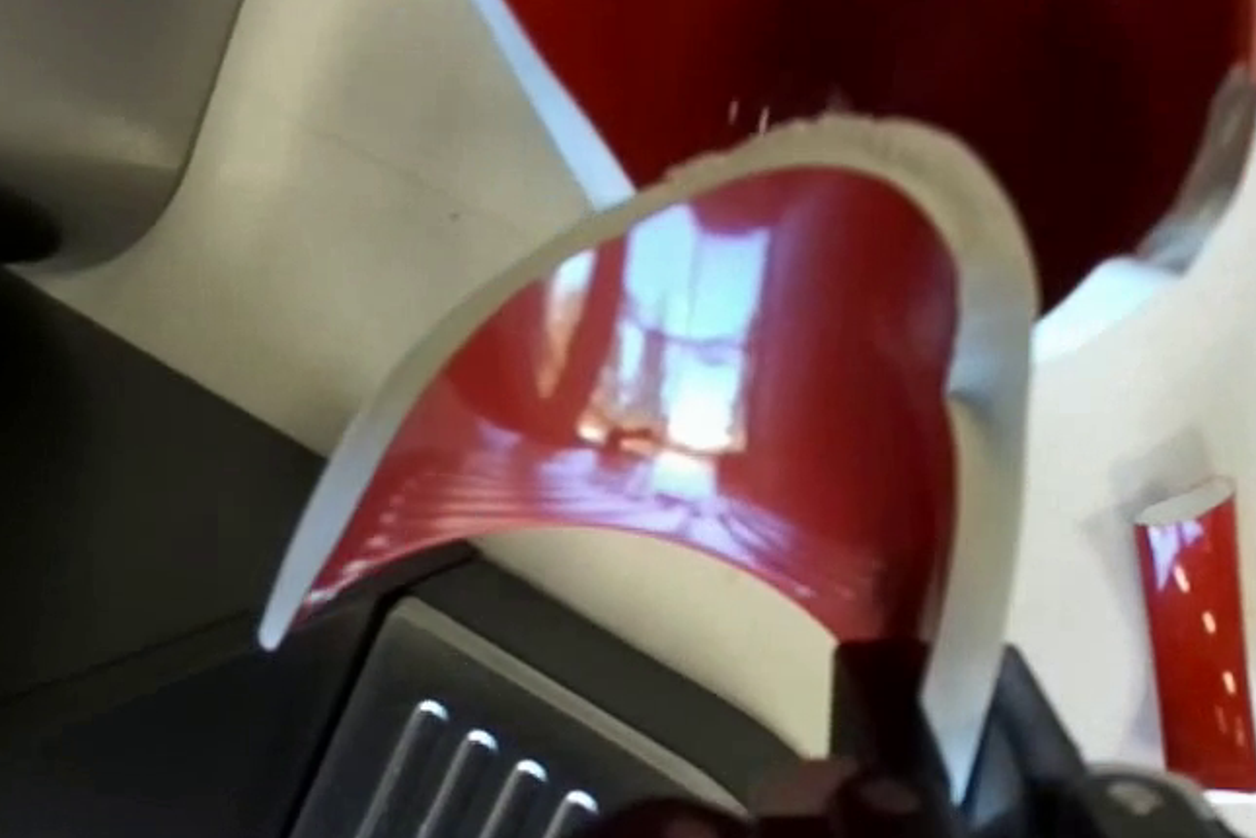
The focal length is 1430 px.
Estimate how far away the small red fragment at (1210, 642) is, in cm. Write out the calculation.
Physical size ≈ 1.6 cm
Edge pixels: (1151, 649), (1246, 639)
Size in the image = √((1246 − 1151)² + (649 − 639)²) = 96 px
Distance from the camera = focal length × physical size ÷ size in the image = 1430 × 1.6 ÷ 96 = 23.8 cm
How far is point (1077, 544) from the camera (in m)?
0.263
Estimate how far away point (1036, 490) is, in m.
0.263
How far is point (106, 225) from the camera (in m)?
0.301
